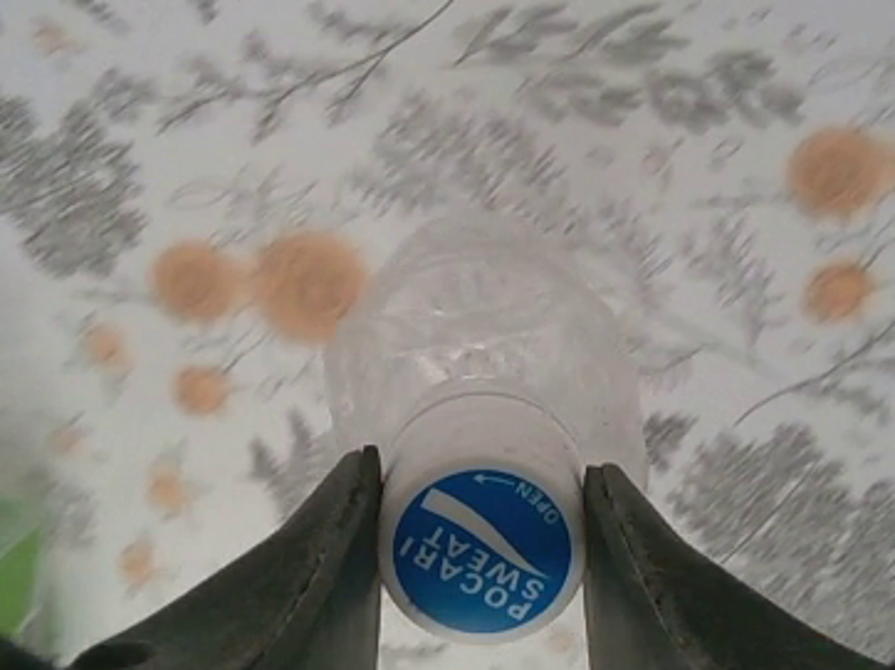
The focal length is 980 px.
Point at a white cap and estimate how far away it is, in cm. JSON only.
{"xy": [480, 522], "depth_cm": 12.9}
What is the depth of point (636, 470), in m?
0.33
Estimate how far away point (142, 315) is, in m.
0.34
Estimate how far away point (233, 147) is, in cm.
32.0
